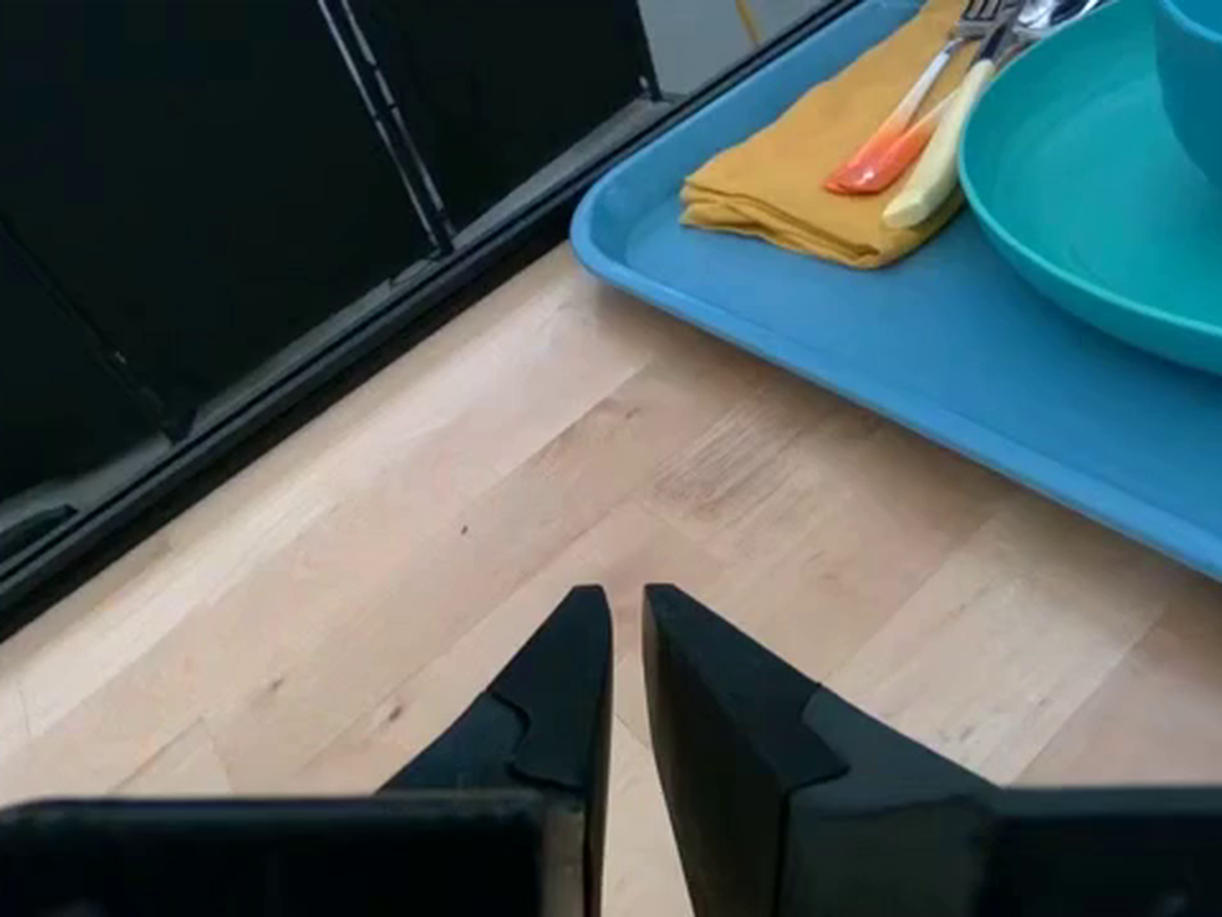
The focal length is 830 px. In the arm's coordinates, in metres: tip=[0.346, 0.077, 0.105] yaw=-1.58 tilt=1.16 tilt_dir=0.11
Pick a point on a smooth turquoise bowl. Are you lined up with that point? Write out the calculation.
Smooth turquoise bowl: pixel (1213, 289)
Where the gripper would land if lowered vertically: (717, 906)
Offset right in the picture ≈ 0.182 m
Offset up in the picture ≈ 0.158 m
Picture right, in the arm's axes = (cos(yaw), sin(yaw)) = (cos(-1.58), sin(-1.58)) = (-0.009, -1.000)
Picture up, in the arm's axes = (-sin(yaw), cos(yaw)) = (1.000, -0.009)
Move = offset right · picture right + offset up · picture up = 0.182 · (-0.009, -1.000) + 0.158 · (1.000, -0.009) = (0.156, -0.183) m
Goal = tip + move = (0.346, 0.077) + (0.156, -0.183) = (0.502, -0.106) m
Length of the move = √(0.156² + (-0.183)²) = 0.240 m
Lined up (within 0.02 m)? 0.240 ≥ 0.02, so no
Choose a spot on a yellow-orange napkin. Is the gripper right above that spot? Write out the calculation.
Yellow-orange napkin: pixel (754, 194)
Where the gripper would land if lowered vertically: (717, 906)
Offset right in the picture ≈ 0.061 m
Offset up in the picture ≈ 0.282 m
Picture right, in the arm's axes = (cos(yaw), sin(yaw)) = (cos(-1.58), sin(-1.58)) = (-0.009, -1.000)
Picture up, in the arm's axes = (-sin(yaw), cos(yaw)) = (1.000, -0.009)
Move = offset right · picture right + offset up · picture up = 0.061 · (-0.009, -1.000) + 0.282 · (1.000, -0.009) = (0.281, -0.064) m
Goal = tip + move = (0.346, 0.077) + (0.281, -0.064) = (0.627, 0.013) m
Length of the move = √(0.281² + (-0.064)²) = 0.288 m
Lined up (within 0.02 m)? 0.288 ≥ 0.02, so no
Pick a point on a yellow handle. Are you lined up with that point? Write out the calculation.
Yellow handle: pixel (930, 187)
Where the gripper would land if lowered vertically: (717, 906)
Offset right in the picture ≈ 0.124 m
Offset up in the picture ≈ 0.242 m
Picture right, in the arm's axes = (cos(yaw), sin(yaw)) = (cos(-1.58), sin(-1.58)) = (-0.009, -1.000)
Picture up, in the arm's axes = (-sin(yaw), cos(yaw)) = (1.000, -0.009)
Move = offset right · picture right + offset up · picture up = 0.124 · (-0.009, -1.000) + 0.242 · (1.000, -0.009) = (0.241, -0.126) m
Goal = tip + move = (0.346, 0.077) + (0.241, -0.126) = (0.587, -0.049) m
Length of the move = √(0.241² + (-0.126)²) = 0.272 m
Lined up (within 0.02 m)? 0.272 ≥ 0.02, so no
